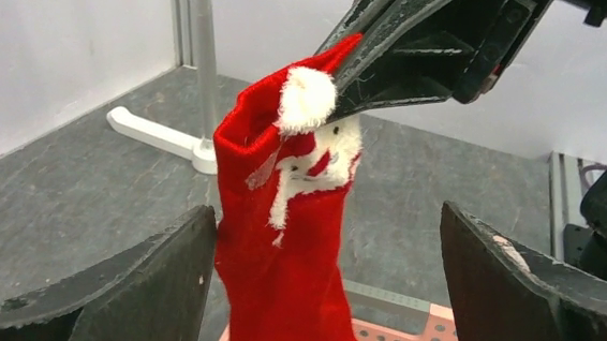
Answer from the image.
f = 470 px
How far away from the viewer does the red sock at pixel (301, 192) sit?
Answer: 15 cm.
